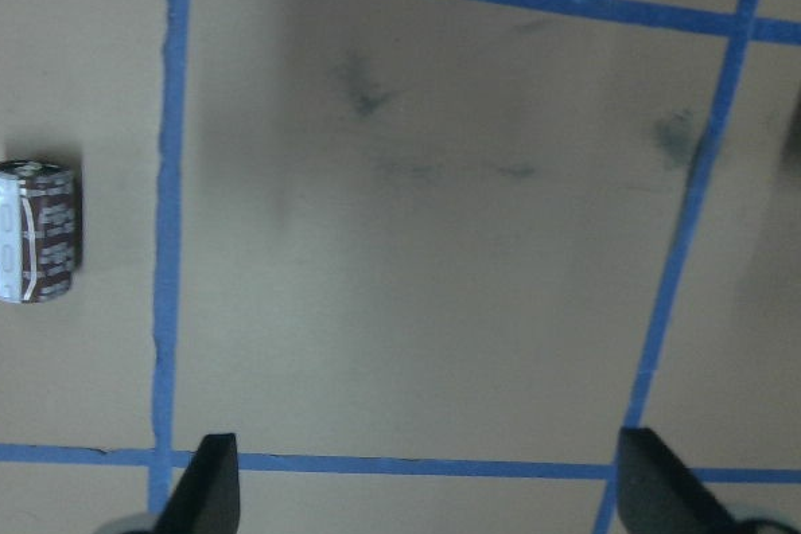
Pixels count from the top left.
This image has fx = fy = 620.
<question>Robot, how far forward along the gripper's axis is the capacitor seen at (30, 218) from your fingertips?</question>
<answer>8 centimetres</answer>
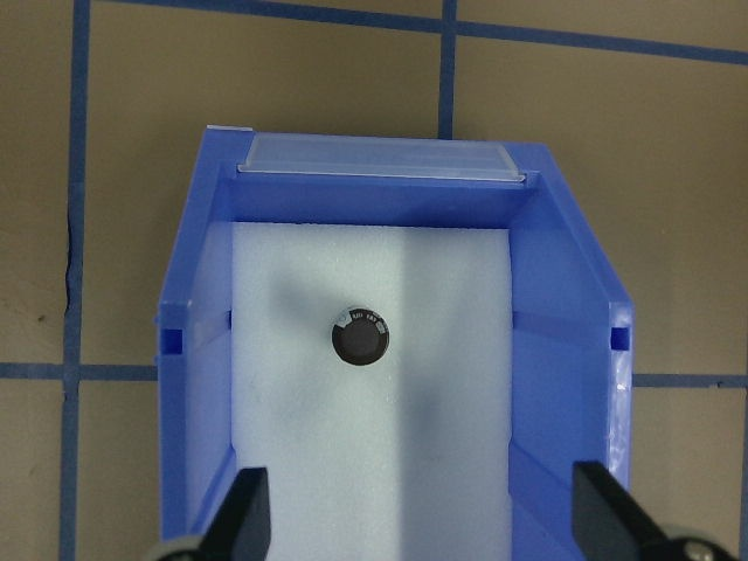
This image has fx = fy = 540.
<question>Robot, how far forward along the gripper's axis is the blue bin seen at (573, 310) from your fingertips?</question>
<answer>13 centimetres</answer>
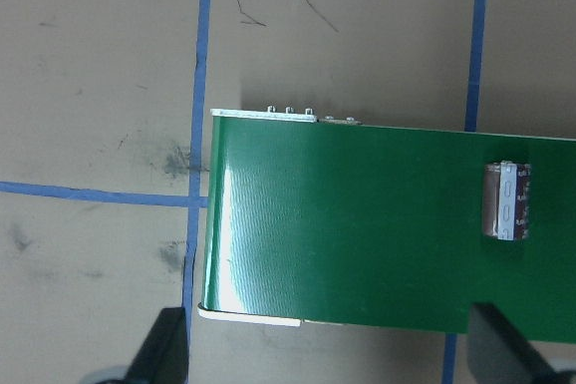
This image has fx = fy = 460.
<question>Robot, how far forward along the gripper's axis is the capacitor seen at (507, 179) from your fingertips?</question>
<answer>17 centimetres</answer>
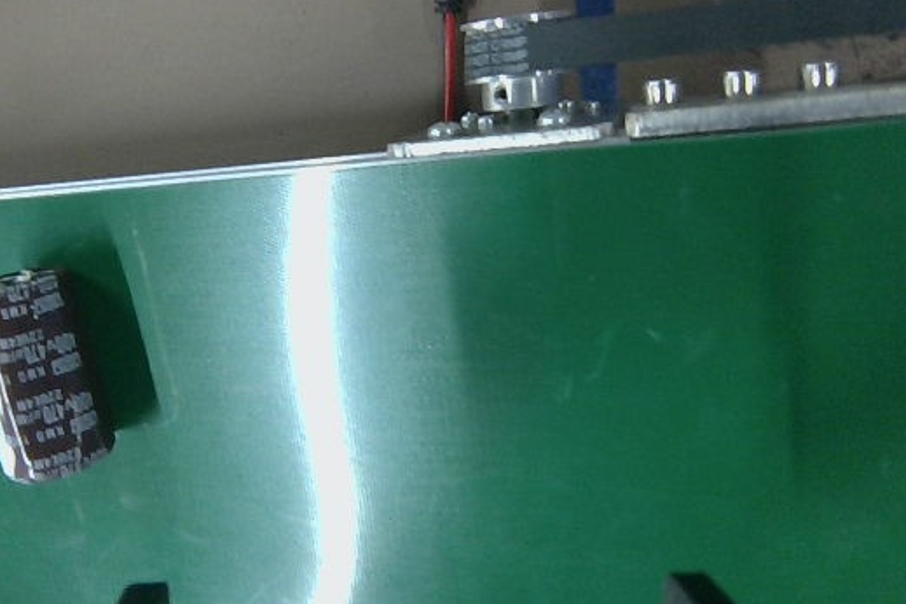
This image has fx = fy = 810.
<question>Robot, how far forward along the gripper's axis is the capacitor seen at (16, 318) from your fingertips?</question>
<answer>6 centimetres</answer>
